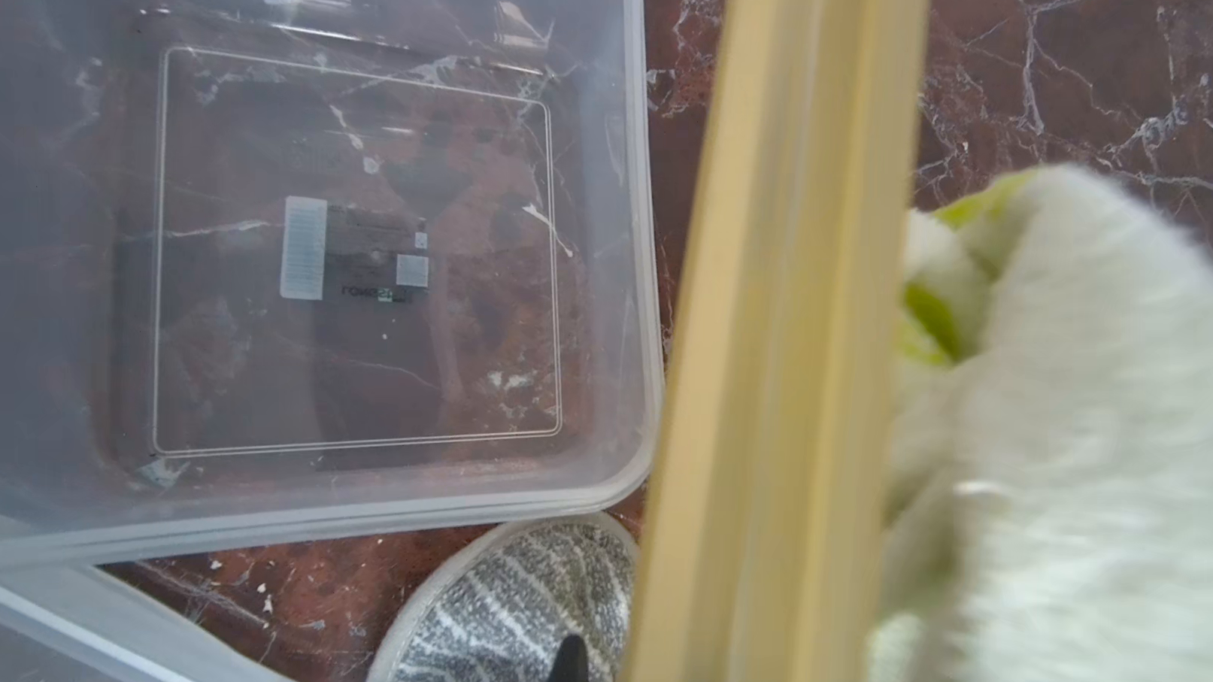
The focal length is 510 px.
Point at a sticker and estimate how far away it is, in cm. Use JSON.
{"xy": [306, 213], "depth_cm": 18.4}
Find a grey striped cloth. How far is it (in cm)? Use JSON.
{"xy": [542, 580], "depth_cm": 17.4}
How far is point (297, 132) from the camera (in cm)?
18.6
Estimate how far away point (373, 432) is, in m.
0.18
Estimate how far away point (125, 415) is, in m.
0.16
